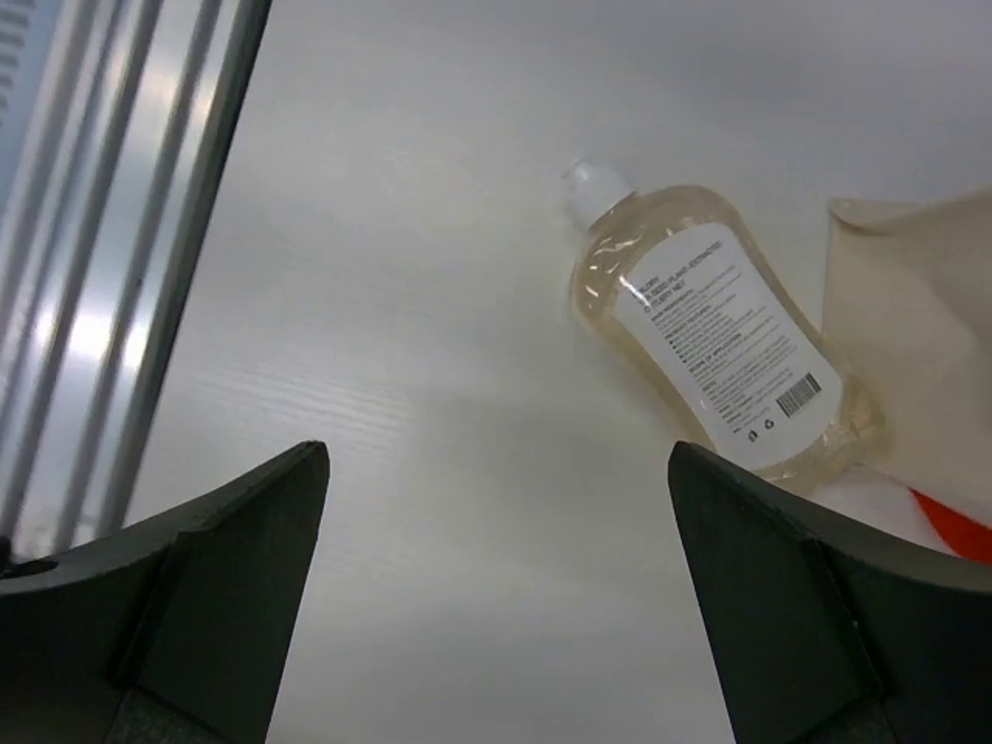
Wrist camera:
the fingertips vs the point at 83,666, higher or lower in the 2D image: higher
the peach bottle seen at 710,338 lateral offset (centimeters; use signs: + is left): -9.7
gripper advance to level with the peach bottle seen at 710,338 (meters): 0.110
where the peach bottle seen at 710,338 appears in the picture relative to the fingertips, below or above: above
